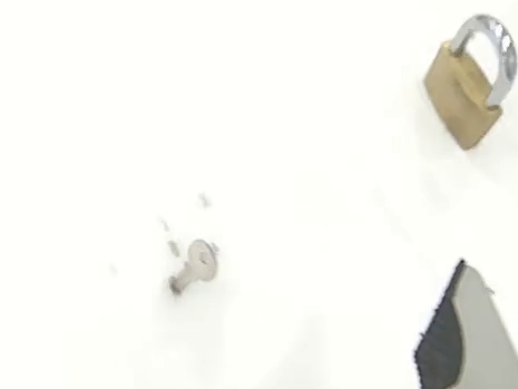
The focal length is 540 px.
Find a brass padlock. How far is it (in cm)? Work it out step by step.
Position in the image: (466, 101)
Edge pixels: (439, 114), (513, 40)
Span in pixels = √((513 − 439)² + (114 − 40)²) = 105 px
Physical span ≈ 4.9 cm
Depth = focal length × physical span ÷ span in pixels = 540 × 4.9 ÷ 105 = 25.2 cm
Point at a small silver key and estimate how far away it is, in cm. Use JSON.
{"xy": [198, 256], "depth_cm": 25.8}
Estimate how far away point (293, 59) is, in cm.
28.8
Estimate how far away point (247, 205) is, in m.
0.266
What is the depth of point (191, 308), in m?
0.253
